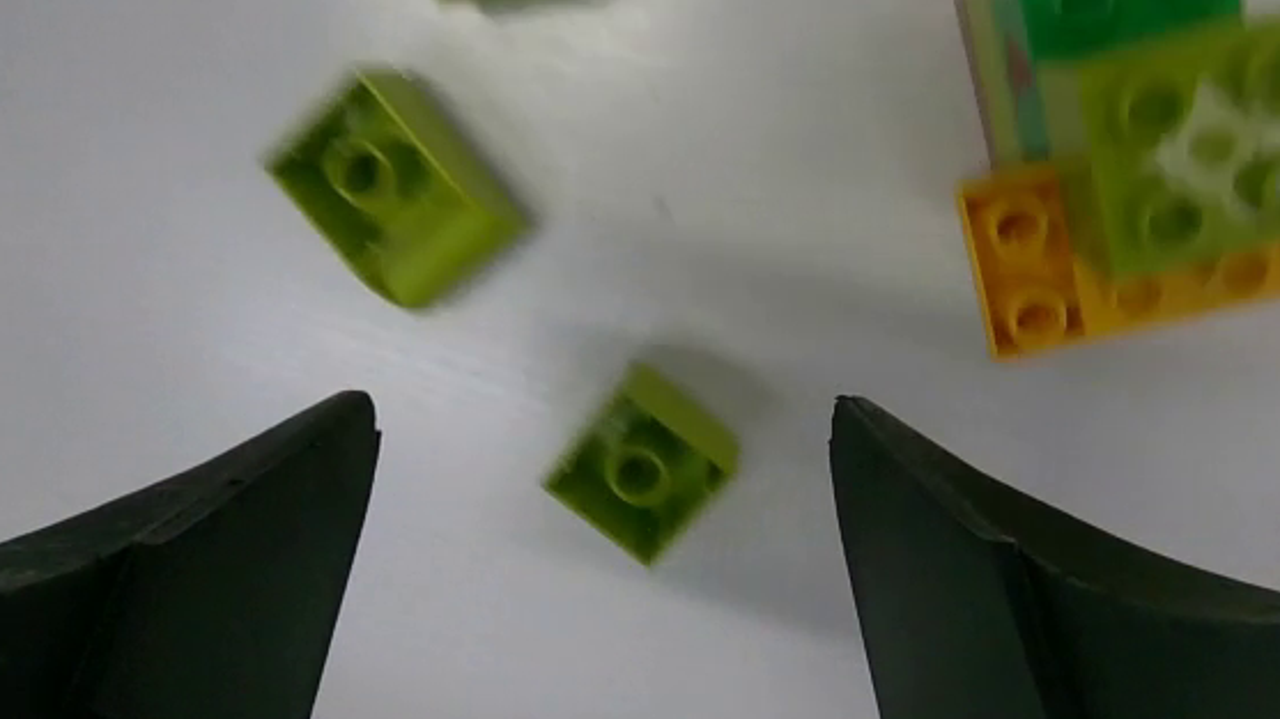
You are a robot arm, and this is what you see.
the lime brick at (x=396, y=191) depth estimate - 19.3 centimeters
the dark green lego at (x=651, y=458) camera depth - 19.8 centimeters
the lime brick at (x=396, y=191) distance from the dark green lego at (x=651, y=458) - 8.0 centimeters
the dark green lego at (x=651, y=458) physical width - 3.1 centimeters
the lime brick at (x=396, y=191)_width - 4.6 centimeters
